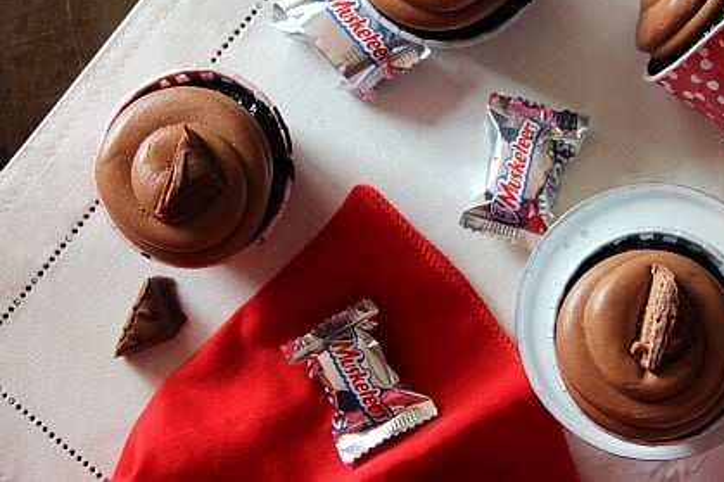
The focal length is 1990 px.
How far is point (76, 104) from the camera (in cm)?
81.2
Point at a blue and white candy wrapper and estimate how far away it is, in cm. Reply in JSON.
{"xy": [346, 26], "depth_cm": 79.2}
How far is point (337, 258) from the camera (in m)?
0.807
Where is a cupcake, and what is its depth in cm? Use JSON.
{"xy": [652, 322], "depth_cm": 71.1}
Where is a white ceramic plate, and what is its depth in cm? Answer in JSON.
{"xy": [669, 225], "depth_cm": 76.9}
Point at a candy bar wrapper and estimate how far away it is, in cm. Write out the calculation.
Pixel: (358, 382)
Edge pixels: (323, 322), (389, 437)
Span in pixels = √((389 − 323)² + (437 − 322)²) = 133 px
Real span ≈ 5.3 cm
Depth = focal length × real span ÷ span in pixels = 1990 × 5.3 ÷ 133 = 79.3 cm
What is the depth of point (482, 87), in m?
0.810
